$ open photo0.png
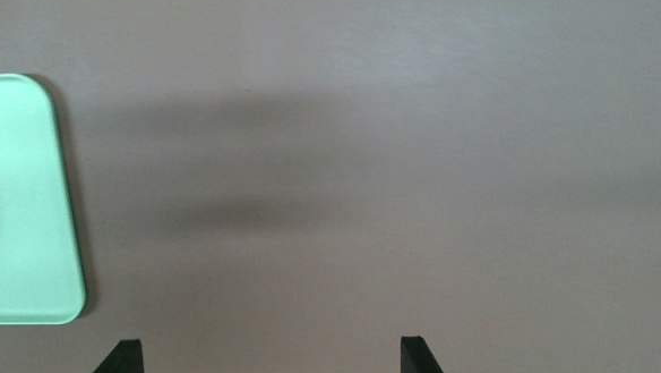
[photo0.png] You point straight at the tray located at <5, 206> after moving 30.0 cm to the left and 0.4 cm up.
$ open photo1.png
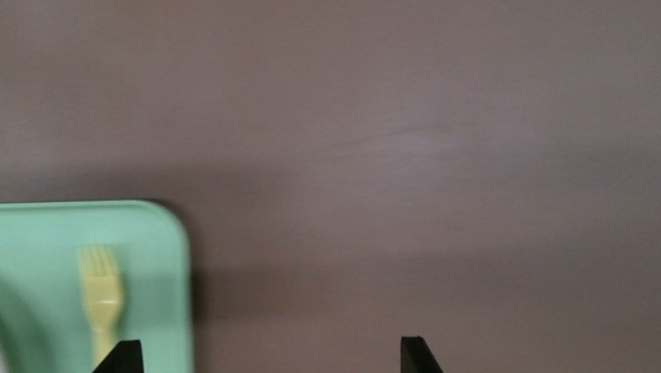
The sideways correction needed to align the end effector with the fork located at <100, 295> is 12.5 cm to the left.
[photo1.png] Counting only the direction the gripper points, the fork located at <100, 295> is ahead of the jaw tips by 13.3 cm.
